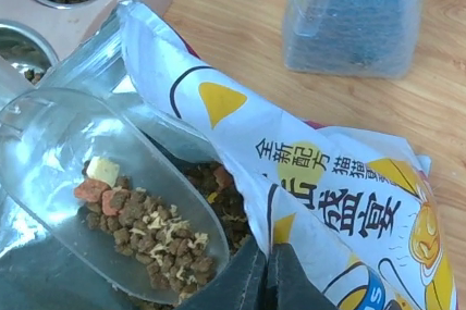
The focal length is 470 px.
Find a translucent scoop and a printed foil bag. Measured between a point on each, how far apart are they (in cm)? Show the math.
Translucent scoop: pixel (57, 127), depth ≈ 18.1 cm
Printed foil bag: pixel (329, 180), depth ≈ 19.8 cm
Offset in the image plane ≈ 10.9 cm
Depth offset = 19.8 - 18.1 = 1.7 cm
Straight-line distance = √(offset in the image plane² + depth offset²) = √(10.9² + 1.7²) = 11.0 cm
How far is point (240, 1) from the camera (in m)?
0.45
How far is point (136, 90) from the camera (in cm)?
18.0
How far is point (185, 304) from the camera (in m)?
0.09
